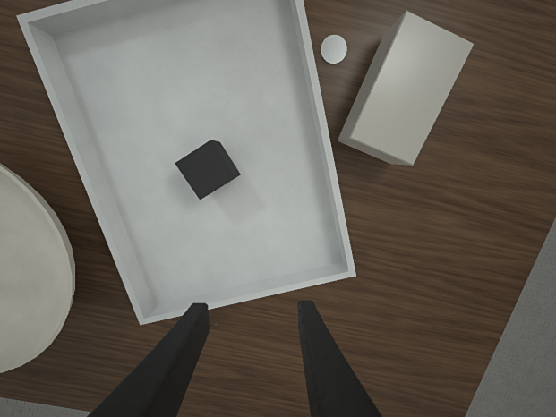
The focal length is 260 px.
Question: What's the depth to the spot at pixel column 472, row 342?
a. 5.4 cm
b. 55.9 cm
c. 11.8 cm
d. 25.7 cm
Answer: d.

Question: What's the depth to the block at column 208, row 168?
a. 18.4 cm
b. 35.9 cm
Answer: a.

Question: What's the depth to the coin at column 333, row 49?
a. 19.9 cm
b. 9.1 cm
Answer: a.

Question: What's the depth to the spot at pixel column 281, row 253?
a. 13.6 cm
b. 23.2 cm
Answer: b.

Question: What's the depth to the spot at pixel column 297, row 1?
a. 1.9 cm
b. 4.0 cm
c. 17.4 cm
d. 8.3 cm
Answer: c.

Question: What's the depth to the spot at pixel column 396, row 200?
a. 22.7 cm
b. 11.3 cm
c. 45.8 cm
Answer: a.

